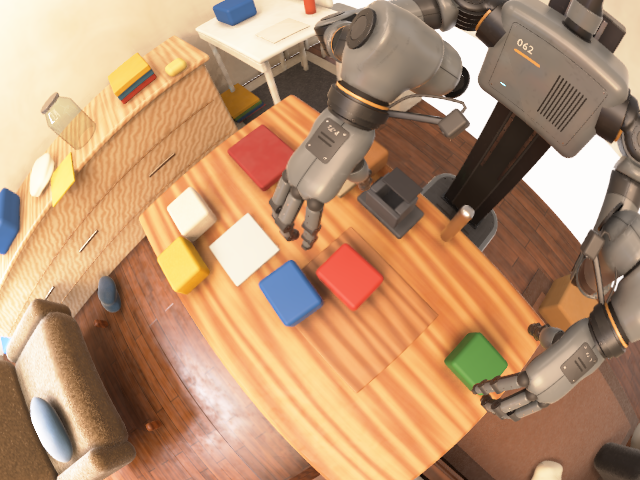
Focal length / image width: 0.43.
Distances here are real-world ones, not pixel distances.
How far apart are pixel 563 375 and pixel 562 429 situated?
67.89 inches

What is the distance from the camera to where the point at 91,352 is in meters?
1.40

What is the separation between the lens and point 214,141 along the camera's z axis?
151.1 cm

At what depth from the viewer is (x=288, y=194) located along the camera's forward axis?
11.75 inches

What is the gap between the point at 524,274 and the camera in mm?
1295

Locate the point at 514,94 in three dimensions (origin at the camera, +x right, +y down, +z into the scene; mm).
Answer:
(406, -304, 423)

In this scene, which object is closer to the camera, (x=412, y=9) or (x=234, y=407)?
(x=412, y=9)

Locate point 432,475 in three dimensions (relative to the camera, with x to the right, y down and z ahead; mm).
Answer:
(450, 941, 759)

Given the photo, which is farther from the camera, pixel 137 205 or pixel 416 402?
pixel 137 205

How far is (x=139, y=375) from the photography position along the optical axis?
4.351ft

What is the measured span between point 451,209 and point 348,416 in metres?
1.05

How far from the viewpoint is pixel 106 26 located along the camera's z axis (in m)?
0.91

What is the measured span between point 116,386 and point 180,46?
2114 millimetres

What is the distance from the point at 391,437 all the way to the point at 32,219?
1.75m

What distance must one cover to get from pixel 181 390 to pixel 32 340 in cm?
98.7

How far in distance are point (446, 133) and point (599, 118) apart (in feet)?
1.36

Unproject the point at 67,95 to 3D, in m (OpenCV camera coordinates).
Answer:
(-1.538, -0.880, 1.018)

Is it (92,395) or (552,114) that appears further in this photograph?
(92,395)

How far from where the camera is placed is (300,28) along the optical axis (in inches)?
42.22

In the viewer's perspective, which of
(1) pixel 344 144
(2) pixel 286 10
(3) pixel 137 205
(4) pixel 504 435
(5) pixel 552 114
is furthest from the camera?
(3) pixel 137 205

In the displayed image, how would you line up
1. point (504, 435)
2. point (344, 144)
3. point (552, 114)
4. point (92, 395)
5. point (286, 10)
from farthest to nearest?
point (286, 10) > point (504, 435) > point (92, 395) > point (552, 114) > point (344, 144)

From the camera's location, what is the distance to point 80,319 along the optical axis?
1.48 metres

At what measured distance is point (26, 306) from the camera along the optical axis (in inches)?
41.14
